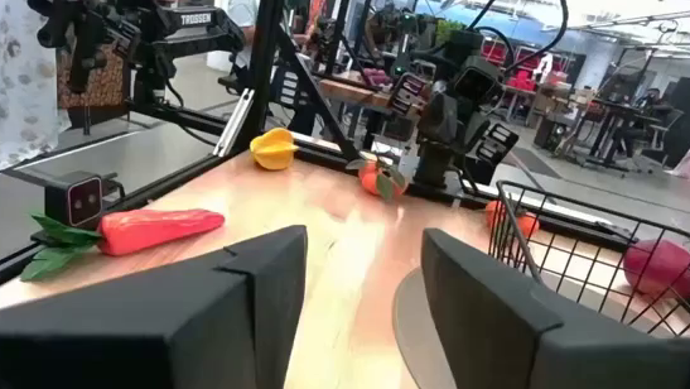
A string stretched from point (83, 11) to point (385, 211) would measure 20.1 inches.
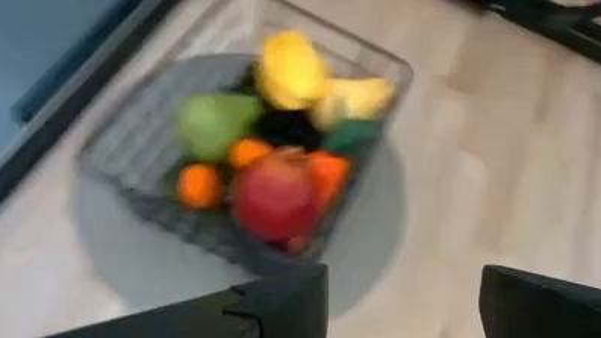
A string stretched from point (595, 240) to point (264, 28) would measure 23.0 inches.
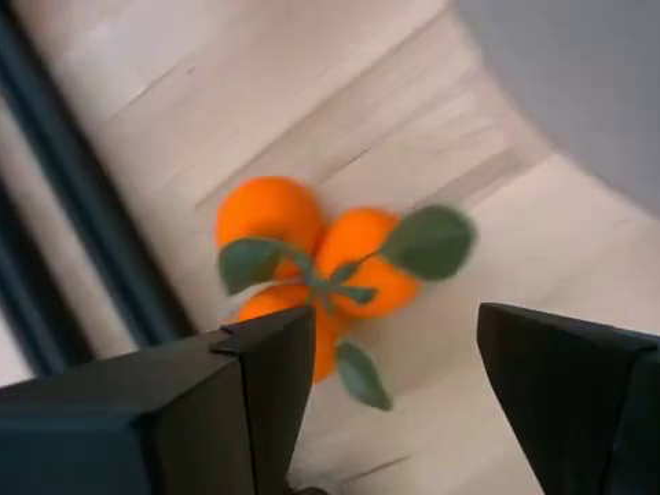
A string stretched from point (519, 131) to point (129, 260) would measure 7.2 inches.
